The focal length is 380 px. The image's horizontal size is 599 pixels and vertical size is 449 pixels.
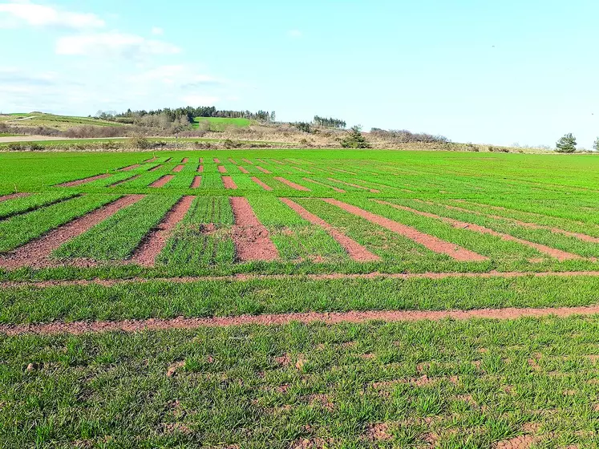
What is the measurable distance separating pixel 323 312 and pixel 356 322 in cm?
84

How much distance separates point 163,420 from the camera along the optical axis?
4.74 meters

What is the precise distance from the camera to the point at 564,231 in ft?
57.4

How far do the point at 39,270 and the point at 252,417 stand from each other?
27.5 feet

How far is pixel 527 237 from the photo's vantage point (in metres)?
15.7

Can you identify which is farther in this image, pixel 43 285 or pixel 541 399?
pixel 43 285

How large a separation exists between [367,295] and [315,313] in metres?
1.51

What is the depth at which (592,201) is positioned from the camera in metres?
26.8

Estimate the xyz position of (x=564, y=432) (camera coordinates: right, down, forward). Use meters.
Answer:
(3.26, 2.57, 4.69)

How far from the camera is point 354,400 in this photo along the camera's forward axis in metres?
5.20

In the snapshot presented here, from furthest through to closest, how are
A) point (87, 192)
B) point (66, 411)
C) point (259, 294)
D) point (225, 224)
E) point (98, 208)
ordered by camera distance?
point (87, 192) → point (98, 208) → point (225, 224) → point (259, 294) → point (66, 411)

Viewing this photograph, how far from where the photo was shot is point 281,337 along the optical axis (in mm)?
6961

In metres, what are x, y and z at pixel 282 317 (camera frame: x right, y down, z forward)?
(-0.35, 1.96, 7.97)

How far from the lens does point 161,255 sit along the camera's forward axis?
11.8 metres

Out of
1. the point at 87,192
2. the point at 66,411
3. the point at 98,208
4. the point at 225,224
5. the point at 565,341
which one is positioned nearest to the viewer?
the point at 66,411

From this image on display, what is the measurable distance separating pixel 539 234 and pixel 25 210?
23.8 meters

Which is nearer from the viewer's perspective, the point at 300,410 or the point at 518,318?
the point at 300,410

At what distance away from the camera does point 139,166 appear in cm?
5050

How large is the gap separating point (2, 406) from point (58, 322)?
104 inches

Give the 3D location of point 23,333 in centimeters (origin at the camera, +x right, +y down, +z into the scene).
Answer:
(-503, 198, 692)

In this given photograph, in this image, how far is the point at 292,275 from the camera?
10641 millimetres

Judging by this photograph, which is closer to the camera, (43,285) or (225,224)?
(43,285)

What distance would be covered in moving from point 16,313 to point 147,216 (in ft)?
33.8
